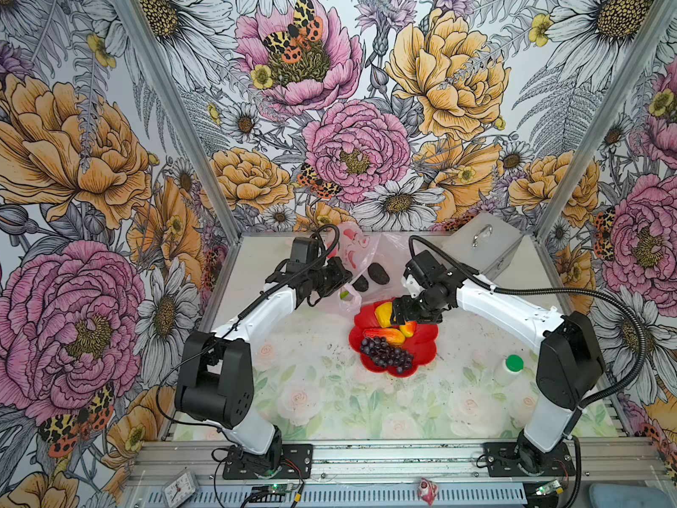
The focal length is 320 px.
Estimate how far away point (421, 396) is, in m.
0.853
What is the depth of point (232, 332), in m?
0.494
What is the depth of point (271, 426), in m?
0.653
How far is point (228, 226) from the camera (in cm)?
122.4
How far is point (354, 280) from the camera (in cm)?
90.8
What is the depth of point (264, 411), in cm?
83.2
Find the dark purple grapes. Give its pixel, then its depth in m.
(382, 353), 0.873 m
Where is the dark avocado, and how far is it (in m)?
(375, 271), 1.085 m
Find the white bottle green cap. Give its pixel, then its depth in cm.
(505, 374), 81.9 cm
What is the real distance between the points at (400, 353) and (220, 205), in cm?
81.8
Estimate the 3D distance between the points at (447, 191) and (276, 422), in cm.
89.6
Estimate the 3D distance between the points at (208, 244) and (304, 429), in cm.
69.2
